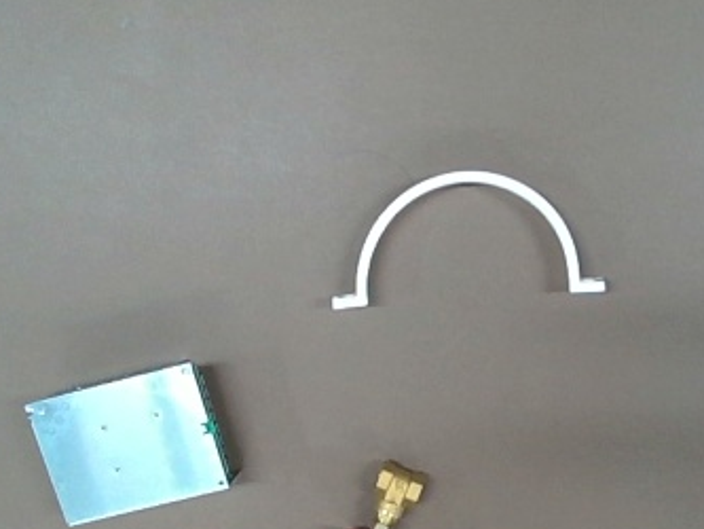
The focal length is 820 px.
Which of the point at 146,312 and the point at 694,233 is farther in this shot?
the point at 146,312

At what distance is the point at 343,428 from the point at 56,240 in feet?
0.851

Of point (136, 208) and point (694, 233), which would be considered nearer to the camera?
point (694, 233)

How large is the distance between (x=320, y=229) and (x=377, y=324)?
0.083m

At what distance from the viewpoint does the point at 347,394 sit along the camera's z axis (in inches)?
24.78

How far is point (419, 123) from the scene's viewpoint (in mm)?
611

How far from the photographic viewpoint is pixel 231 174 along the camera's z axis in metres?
0.626

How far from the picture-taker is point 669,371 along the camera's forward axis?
605 millimetres

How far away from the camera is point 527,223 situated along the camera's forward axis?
607 millimetres

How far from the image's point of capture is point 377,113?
2.010 ft

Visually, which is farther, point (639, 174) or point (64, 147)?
point (64, 147)

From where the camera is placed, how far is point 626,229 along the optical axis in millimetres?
601

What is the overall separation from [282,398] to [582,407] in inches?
9.15

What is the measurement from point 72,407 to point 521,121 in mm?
388

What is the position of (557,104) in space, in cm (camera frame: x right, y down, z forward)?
(14.9, -11.4, 60.0)

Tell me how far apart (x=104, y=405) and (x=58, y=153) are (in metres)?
0.189

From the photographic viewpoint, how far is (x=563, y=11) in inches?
23.45

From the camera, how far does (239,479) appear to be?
0.642 m

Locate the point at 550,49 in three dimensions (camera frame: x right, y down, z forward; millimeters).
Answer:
(143, -152, 598)

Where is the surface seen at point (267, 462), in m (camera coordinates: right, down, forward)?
(-0.066, 0.156, 0.639)

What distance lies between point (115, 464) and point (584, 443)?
356 millimetres
